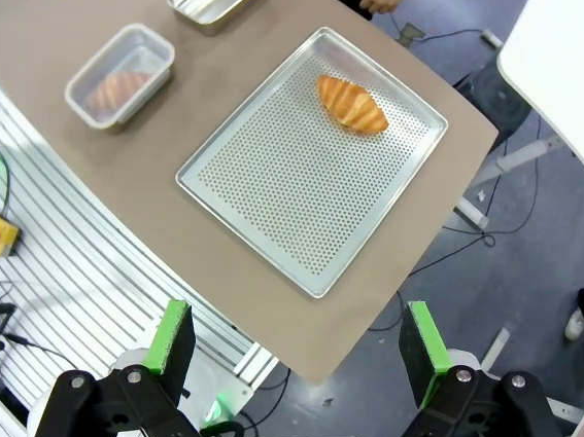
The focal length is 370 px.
How long do you think the bread at 349,102 is (m)? Tell me briefly.
=> Approximately 0.138 m.
Give your best guess for how wide the bread at 349,102 is. (in m) Tell me briefly.
=> It's about 0.069 m across.
What is the depth value of the large perforated metal tray at 303,187 (m)? Tell me briefly.
=> 0.613 m.
